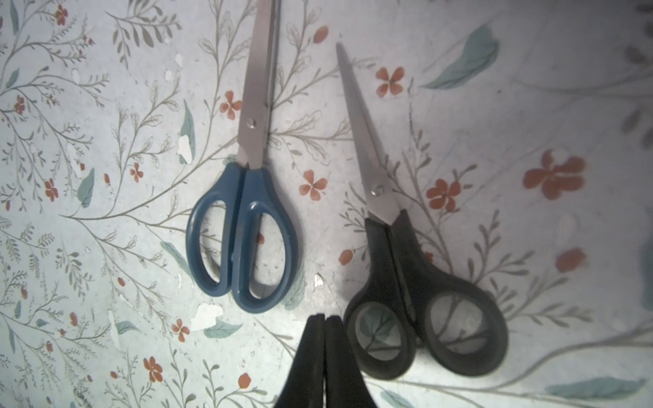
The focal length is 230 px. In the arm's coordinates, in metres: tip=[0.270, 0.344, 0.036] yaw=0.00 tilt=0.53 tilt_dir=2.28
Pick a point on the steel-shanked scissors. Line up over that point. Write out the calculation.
Steel-shanked scissors: at (243, 189)
Spot straight below the gripper: (339, 306)
Offset right in the image ~ -0.048 m
Offset up in the image ~ 0.055 m
Image right, in the arm's axes = (cos(yaw), sin(yaw)) = (cos(0.00), sin(0.00)) = (1.000, 0.000)
Image up, in the arm's axes = (-sin(yaw), cos(yaw)) = (0.000, 1.000)
Move = offset right * image right + offset up * image up = -0.048 * (1.000, 0.000) + 0.055 * (0.000, 1.000) = (-0.048, 0.055) m
Target = tip + move = (0.270, 0.344) + (-0.048, 0.055) = (0.222, 0.399) m
Distance to move = sqrt((-0.048)**2 + 0.055**2) = 0.073 m
Already lined up (within 0.02 m)? 0.073 >= 0.02, so no
